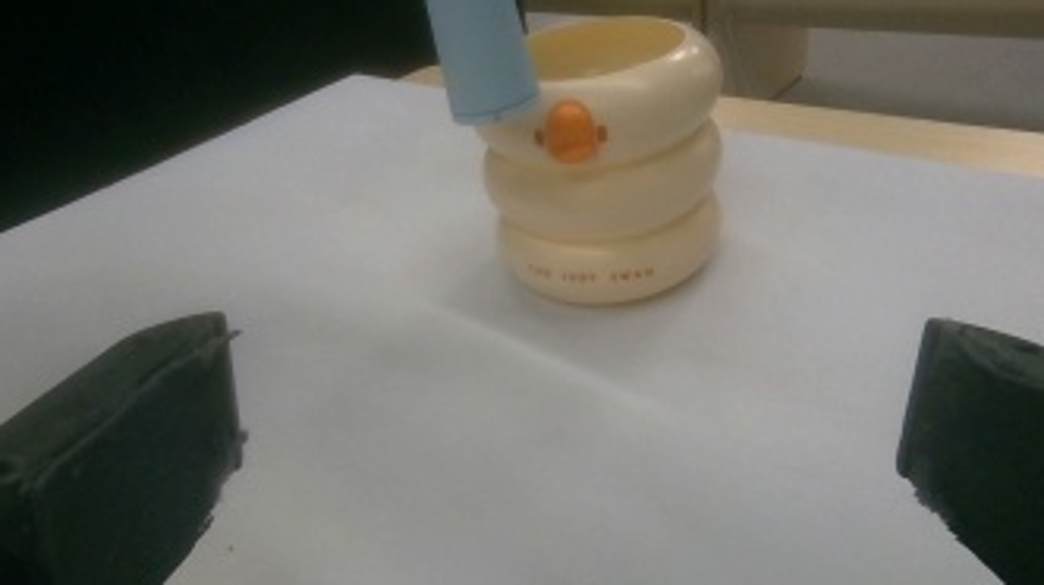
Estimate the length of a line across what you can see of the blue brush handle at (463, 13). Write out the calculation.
Physical size ≈ 2.6 cm
Edges: (432, 21), (515, 1)
Size in the image = √((515 - 432)² + (21 - 1)²) = 85 px
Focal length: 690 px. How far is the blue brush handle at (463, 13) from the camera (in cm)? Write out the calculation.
Depth = focal length × physical size / size in the image = 690 × 2.6 / 85 = 21.1 cm
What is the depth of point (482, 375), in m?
0.277
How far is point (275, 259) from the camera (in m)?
0.389
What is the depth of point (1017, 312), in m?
0.254
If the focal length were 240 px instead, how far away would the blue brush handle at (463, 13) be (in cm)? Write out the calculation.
Depth = focal length × physical size / size in the image = 240 × 2.6 / 85 = 7.3 cm
